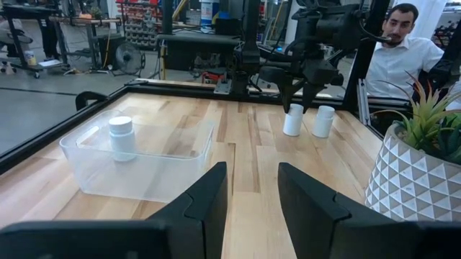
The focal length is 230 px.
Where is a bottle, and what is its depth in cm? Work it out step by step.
Location: (120, 123)
Edges: (110, 140), (134, 137)
Apparent span = √((134 - 110)² + (140 - 137)²) = 24 px
Physical span ≈ 3.4 cm
Distance from the camera = focal length · physical span / apparent span = 230 · 3.4 / 24 = 32.6 cm
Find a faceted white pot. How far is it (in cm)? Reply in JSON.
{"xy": [413, 190], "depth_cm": 27.9}
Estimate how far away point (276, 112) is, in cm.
64.2
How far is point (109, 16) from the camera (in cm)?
295.9
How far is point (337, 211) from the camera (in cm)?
6.2
